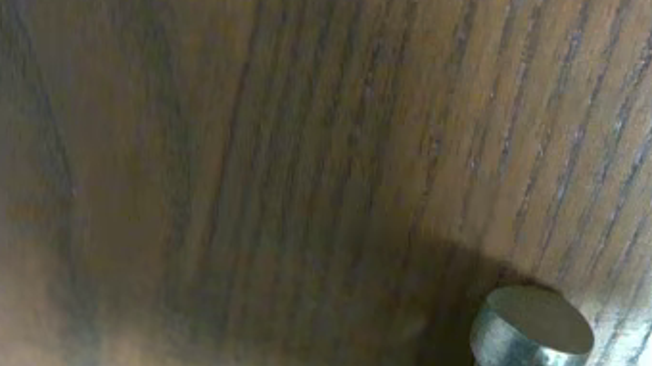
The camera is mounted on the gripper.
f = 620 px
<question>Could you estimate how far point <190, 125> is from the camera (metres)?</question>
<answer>0.100 metres</answer>
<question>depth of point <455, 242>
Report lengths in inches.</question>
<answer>3.6 inches</answer>
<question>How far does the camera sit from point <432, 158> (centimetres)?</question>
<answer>9.0 centimetres</answer>
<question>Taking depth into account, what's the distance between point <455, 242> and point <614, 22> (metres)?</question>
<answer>0.038 metres</answer>
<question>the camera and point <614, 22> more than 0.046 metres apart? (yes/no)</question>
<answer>yes</answer>
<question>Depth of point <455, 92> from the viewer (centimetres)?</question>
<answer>8.6 centimetres</answer>
